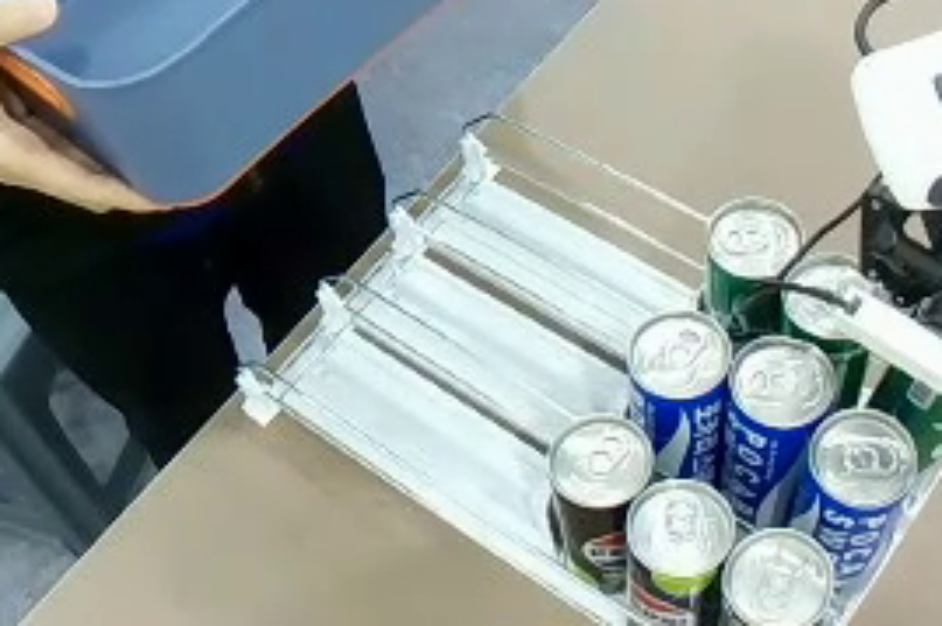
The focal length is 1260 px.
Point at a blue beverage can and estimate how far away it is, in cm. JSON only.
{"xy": [681, 351], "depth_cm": 60.1}
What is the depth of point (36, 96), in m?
0.57
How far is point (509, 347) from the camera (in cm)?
77.9
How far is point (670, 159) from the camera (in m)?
0.83
